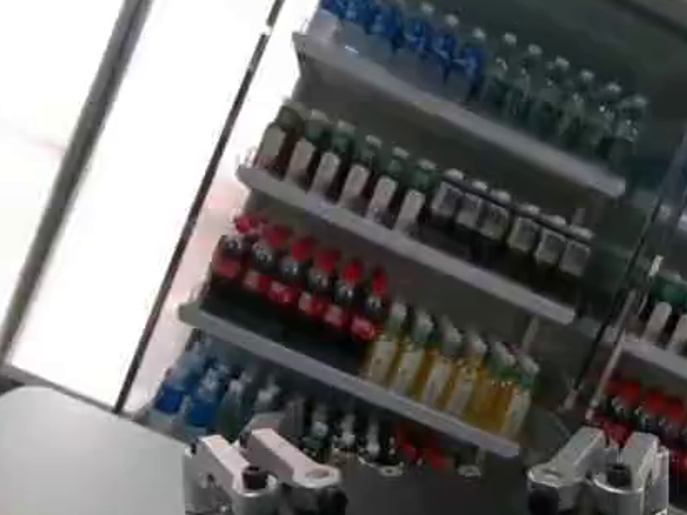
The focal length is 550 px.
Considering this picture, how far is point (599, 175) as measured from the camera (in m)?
1.342

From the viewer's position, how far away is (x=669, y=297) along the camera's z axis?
4.407 ft

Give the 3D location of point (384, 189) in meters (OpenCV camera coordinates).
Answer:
(0.101, -0.165, 1.343)

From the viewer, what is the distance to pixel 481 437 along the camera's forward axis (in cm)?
130.0

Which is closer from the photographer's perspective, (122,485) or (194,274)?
(122,485)

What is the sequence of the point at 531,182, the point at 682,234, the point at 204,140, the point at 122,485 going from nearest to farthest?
the point at 122,485, the point at 682,234, the point at 531,182, the point at 204,140

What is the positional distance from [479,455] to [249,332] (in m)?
0.734

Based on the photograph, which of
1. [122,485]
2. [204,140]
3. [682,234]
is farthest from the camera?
[204,140]

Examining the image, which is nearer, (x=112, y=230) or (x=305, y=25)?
(x=305, y=25)

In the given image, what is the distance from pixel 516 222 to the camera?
1348mm

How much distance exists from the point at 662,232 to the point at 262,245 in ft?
3.057

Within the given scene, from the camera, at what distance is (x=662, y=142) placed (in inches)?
49.65

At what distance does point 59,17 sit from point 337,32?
1.165 metres

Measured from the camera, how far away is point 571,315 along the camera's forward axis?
4.349 ft

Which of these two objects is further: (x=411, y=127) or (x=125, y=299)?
(x=125, y=299)

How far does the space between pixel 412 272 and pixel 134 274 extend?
3.268ft

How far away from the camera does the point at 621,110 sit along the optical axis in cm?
137.0

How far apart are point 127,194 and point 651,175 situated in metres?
1.645

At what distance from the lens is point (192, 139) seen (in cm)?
197.0

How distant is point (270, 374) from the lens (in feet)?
4.969

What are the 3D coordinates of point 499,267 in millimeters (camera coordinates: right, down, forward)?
(400, 26, 1383)

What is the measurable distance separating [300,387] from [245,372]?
0.174m

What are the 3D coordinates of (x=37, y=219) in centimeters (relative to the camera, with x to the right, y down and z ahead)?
(-106.3, -13.1, 200.7)
